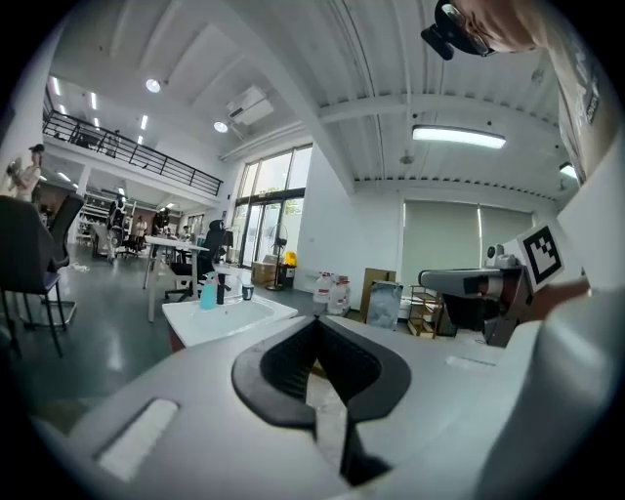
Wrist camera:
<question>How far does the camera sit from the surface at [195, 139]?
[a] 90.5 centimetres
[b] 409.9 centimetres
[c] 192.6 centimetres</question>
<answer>[b]</answer>
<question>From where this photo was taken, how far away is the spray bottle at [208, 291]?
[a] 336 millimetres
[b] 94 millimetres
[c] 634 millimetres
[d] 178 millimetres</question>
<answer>[c]</answer>
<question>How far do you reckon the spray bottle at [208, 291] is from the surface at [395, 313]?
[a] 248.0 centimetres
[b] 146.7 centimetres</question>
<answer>[a]</answer>
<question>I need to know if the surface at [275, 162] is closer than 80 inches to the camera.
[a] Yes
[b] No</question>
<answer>[b]</answer>
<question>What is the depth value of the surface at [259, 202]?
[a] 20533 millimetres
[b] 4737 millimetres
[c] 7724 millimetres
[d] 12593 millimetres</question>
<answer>[b]</answer>
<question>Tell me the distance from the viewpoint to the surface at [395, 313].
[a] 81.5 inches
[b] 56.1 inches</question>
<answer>[a]</answer>
